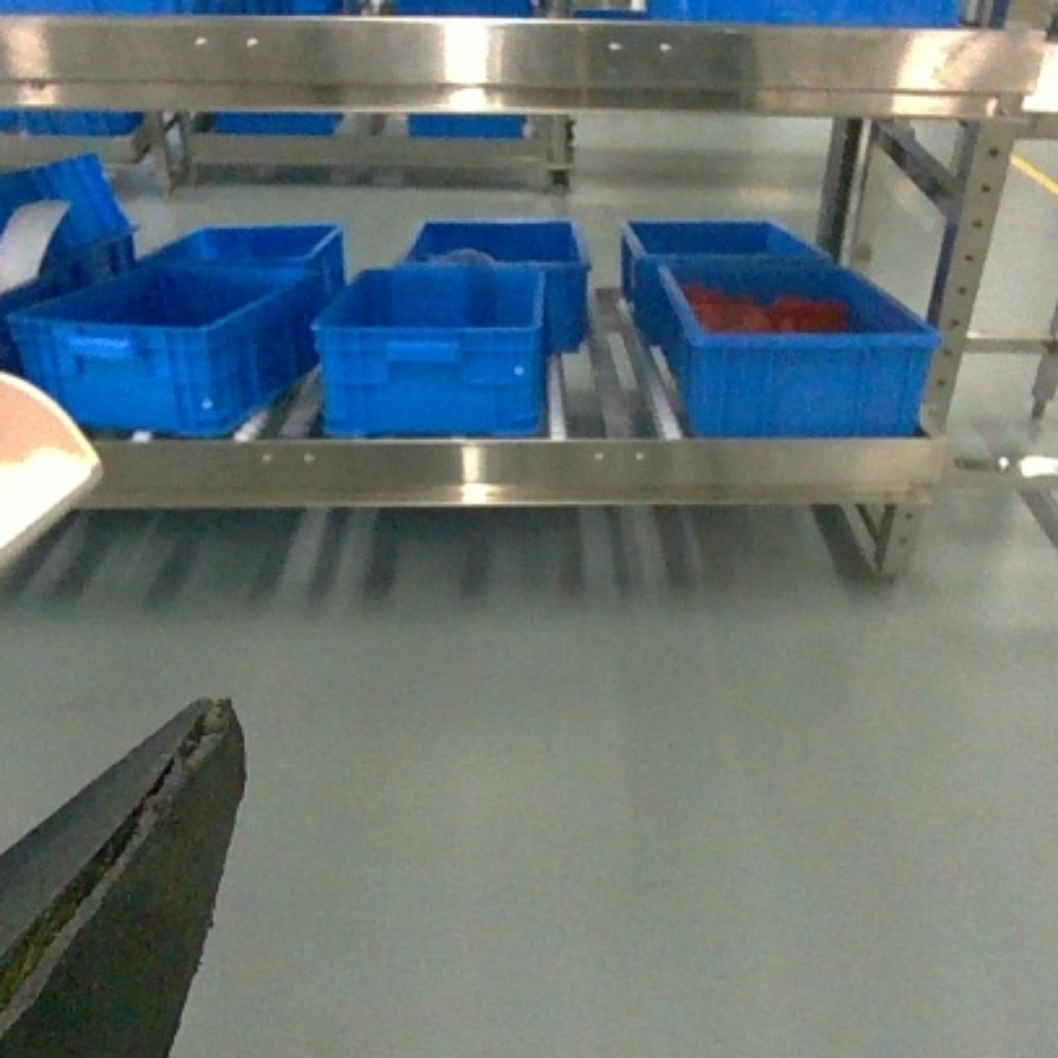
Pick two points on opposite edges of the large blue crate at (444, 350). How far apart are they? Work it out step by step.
Physical span ≈ 31.0 cm
Edges: (318, 350), (541, 350)
Span in the image = 541 - 318 = 223 px
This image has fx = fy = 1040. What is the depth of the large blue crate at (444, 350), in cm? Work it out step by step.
Distance from the camera = focal length * physical span / span in the image = 1040 * 31.0 / 223 = 144.6 cm
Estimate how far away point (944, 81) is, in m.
1.20
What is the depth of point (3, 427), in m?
0.32
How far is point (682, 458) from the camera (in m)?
1.47
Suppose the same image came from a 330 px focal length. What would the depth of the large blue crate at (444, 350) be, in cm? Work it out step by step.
Distance from the camera = focal length * physical span / span in the image = 330 * 31.0 / 223 = 45.9 cm
